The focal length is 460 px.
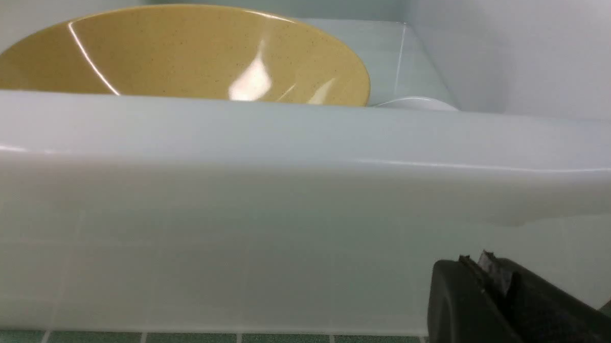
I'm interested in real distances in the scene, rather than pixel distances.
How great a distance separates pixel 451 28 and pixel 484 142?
1.257 ft

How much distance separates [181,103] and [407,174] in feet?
0.229

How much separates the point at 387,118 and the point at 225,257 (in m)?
0.084

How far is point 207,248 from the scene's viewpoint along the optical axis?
17.2cm

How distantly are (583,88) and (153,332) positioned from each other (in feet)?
0.937

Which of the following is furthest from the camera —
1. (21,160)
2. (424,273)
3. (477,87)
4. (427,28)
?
(427,28)

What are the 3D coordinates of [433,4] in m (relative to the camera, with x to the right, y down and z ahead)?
(0.145, -0.189, 0.529)

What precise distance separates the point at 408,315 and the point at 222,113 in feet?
0.494

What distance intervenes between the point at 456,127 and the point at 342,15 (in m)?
0.506

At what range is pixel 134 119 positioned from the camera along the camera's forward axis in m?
0.133

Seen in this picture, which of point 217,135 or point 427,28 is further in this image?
point 427,28

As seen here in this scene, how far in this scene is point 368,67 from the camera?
510 mm

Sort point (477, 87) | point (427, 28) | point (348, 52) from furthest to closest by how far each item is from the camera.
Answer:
point (427, 28) → point (477, 87) → point (348, 52)

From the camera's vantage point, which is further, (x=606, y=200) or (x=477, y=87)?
(x=477, y=87)

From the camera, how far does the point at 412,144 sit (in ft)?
0.430

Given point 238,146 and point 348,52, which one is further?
point 348,52

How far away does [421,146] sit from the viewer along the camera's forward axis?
0.131 meters

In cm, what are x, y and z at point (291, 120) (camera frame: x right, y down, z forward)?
(-0.4, -1.5, 13.5)

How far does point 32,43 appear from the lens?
0.306 m

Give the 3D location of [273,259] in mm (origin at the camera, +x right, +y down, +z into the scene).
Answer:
(-12, 35, 180)

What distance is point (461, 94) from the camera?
0.446 meters

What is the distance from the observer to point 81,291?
0.666 feet

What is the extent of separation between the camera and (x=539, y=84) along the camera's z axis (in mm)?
327
